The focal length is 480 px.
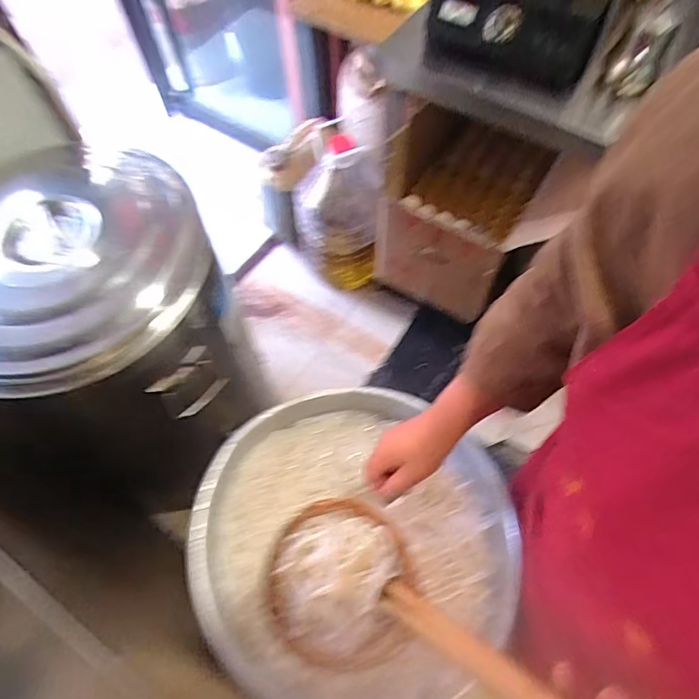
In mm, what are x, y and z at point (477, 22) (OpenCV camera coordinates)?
(249, -638, 938)

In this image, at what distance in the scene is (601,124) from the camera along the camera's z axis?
987 mm

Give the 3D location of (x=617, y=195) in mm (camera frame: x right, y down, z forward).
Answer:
(146, -84, 261)

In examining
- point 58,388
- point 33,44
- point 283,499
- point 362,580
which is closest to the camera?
point 362,580

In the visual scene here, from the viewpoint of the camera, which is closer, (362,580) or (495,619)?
(362,580)

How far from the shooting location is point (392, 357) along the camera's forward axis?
1.546 meters

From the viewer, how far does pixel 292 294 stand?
165.1cm

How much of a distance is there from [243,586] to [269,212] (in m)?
1.272

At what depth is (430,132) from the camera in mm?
1212

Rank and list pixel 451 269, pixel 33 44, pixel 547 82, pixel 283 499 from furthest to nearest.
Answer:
pixel 33 44, pixel 451 269, pixel 547 82, pixel 283 499

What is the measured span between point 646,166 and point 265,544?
2.200 ft

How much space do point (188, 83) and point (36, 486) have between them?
177.2cm

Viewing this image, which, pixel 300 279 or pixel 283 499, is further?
pixel 300 279

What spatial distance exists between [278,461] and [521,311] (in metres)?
0.467

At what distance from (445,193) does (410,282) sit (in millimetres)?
269

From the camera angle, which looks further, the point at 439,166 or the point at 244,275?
the point at 244,275

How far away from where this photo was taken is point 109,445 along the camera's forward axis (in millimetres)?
935

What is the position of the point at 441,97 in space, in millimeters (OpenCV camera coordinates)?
(184, -506, 963)

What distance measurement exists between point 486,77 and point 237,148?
4.216 feet

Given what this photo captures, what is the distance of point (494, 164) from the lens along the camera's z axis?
142.2cm

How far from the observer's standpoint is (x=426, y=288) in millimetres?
1372

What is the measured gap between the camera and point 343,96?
152.8cm

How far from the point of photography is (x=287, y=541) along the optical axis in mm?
495
